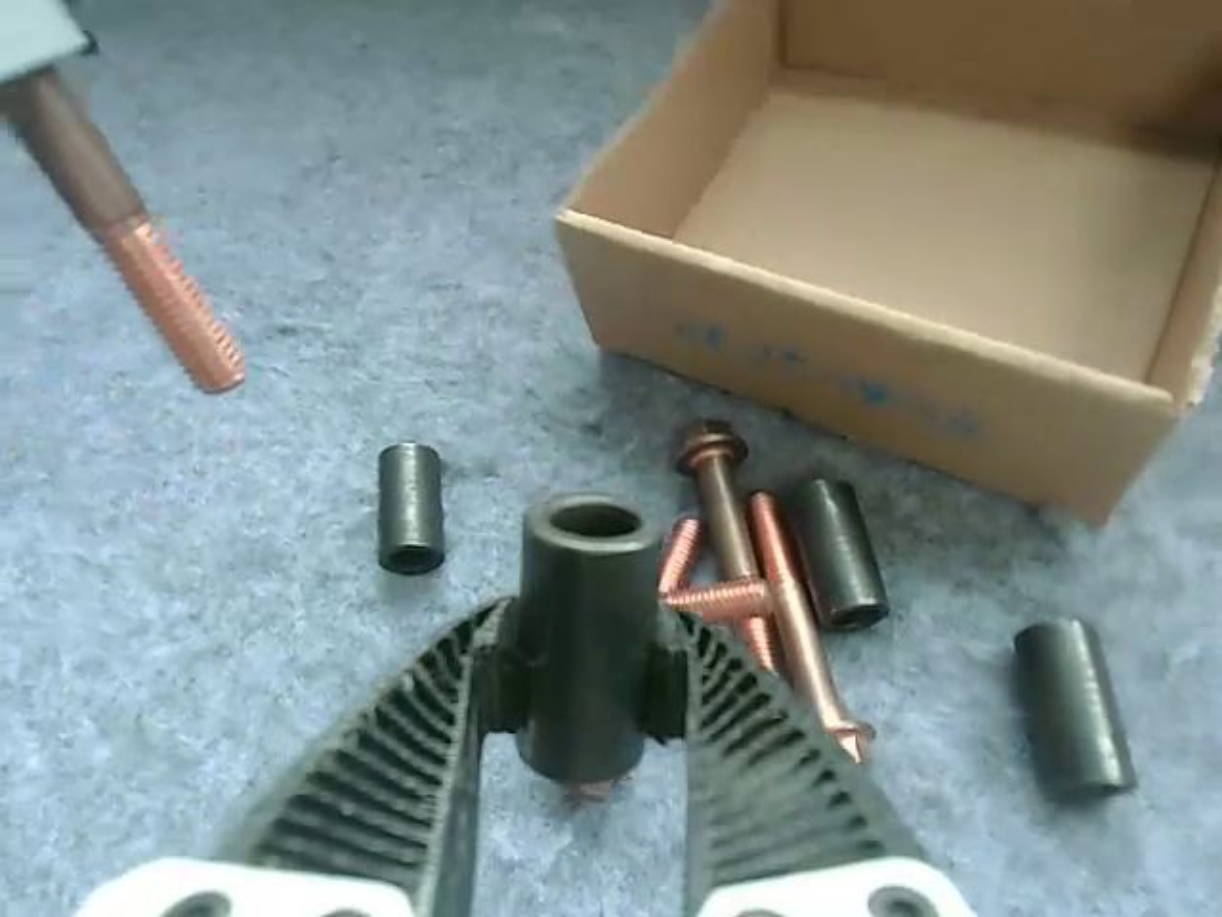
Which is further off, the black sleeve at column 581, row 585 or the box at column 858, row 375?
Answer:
box
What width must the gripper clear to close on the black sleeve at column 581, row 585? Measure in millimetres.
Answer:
17
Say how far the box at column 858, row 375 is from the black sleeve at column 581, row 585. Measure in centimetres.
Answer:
12.7
